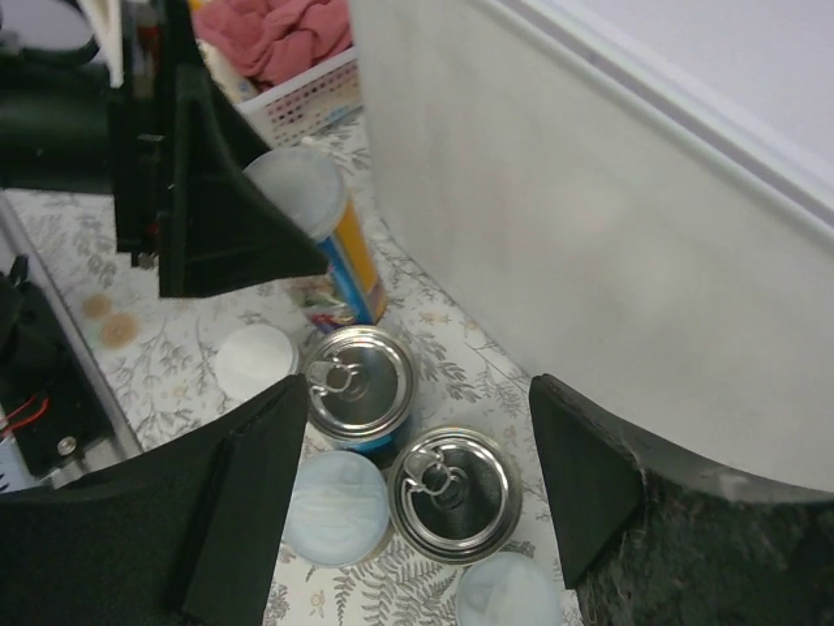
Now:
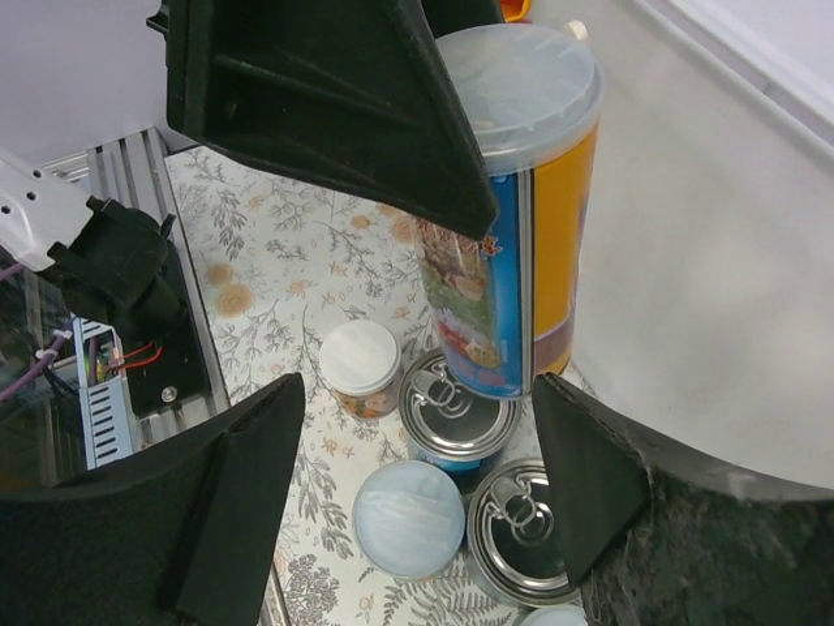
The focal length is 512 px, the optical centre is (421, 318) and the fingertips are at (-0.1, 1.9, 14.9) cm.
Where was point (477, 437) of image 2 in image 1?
[384, 412]
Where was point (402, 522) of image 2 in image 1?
[329, 514]
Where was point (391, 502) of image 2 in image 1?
[315, 498]
